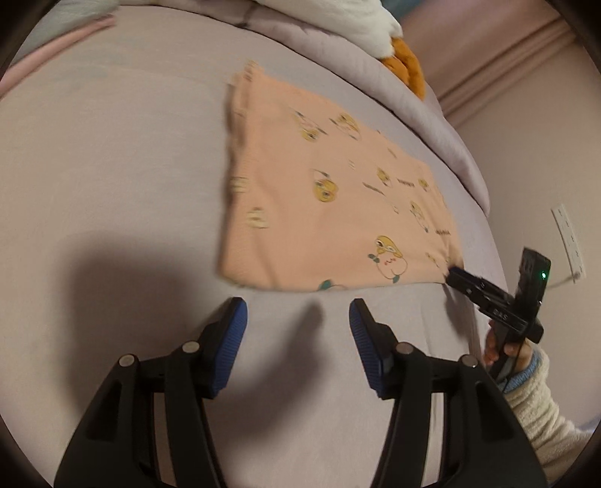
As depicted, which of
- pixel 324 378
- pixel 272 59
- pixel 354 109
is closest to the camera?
pixel 324 378

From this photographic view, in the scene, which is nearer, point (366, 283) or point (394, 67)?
point (366, 283)

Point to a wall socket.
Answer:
[569, 240]

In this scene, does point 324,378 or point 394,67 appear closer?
point 324,378

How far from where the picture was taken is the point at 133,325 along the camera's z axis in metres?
0.082

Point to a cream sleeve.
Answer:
(532,393)

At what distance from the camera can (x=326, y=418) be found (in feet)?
0.369

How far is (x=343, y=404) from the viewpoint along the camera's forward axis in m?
0.123

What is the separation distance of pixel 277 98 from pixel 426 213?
25.7 centimetres

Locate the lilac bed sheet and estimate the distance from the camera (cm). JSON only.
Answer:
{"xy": [113, 168], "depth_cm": 9.9}

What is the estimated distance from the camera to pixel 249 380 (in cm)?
10.3

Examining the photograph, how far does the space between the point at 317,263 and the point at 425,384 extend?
0.110m

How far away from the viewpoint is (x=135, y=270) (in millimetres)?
93

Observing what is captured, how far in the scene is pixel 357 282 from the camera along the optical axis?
17.2 centimetres

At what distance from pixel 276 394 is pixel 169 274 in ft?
0.279

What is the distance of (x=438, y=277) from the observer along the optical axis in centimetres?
25.7

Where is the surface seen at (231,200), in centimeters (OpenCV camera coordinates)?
(-4.4, -2.8, 13.9)

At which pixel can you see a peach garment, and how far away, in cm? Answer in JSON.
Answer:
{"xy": [331, 211], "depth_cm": 18.6}

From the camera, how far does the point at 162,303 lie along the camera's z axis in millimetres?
95

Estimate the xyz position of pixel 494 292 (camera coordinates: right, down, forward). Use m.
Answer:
(0.238, 0.058, 0.207)

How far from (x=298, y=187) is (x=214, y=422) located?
0.166 metres
